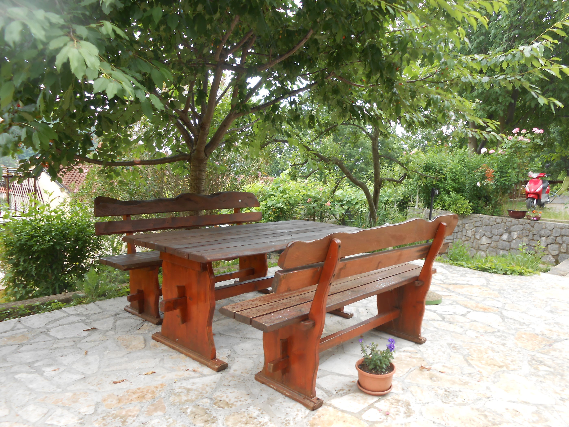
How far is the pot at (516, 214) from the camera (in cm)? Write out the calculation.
Edge pixels: (507, 210), (526, 212)
Physical span ≈ 33.6 cm
Span in pixels = sqrt((526 - 507)^2 + (212 - 210)^2) = 19 px
Focal length ≈ 430 px
Distance from the camera = focal length * physical span / span in pixels = 430 * 33.6 / 19 = 760.4 cm
